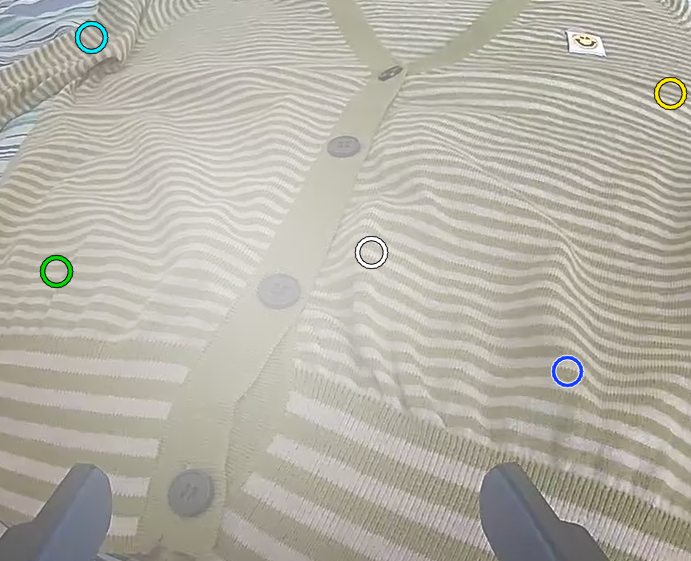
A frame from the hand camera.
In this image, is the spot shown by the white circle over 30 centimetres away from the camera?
No.
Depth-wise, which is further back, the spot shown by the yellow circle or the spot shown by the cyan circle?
The spot shown by the cyan circle.
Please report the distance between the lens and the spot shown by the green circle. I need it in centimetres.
About 21.3 centimetres.
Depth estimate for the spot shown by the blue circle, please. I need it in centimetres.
About 15.3 centimetres.
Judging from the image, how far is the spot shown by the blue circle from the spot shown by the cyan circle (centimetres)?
About 42.7 centimetres.
